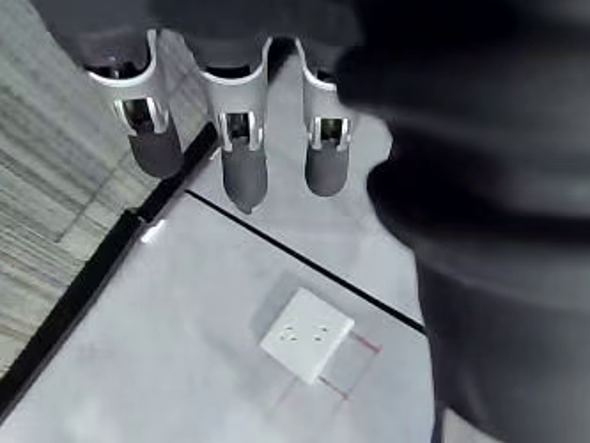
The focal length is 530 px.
### Distance between the point at <57, 140> and the point at <509, 284> please
Measure in cm. No need to be exact.
My estimate is 71 centimeters.

### Nearer to camera: the point at <84, 316>, or the point at <468, 82>?
The point at <468, 82> is nearer.

### distance from camera to the point at <96, 289>? Measure in cm. No need to be exact.
It's about 76 centimeters away.

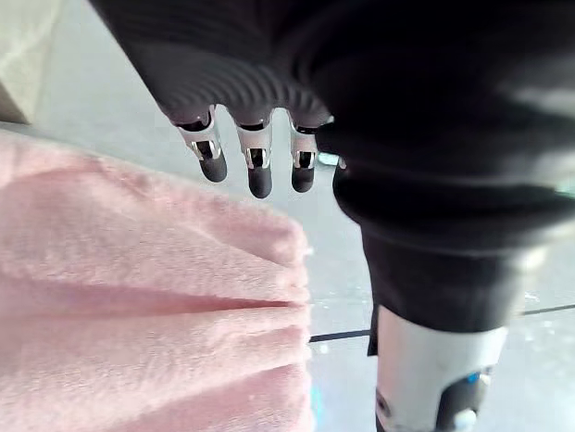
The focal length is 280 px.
### Distance between the point at <203, 191> and the point at <561, 205> please
Measure in cm. No need to be exact.
My estimate is 23 centimeters.

### Nearer to camera: the point at <561, 205>, or the point at <203, 191>?
The point at <561, 205> is nearer.

### distance from camera to the point at <407, 416>? Measure in cm. No need to be exact.
It's about 8 centimeters away.

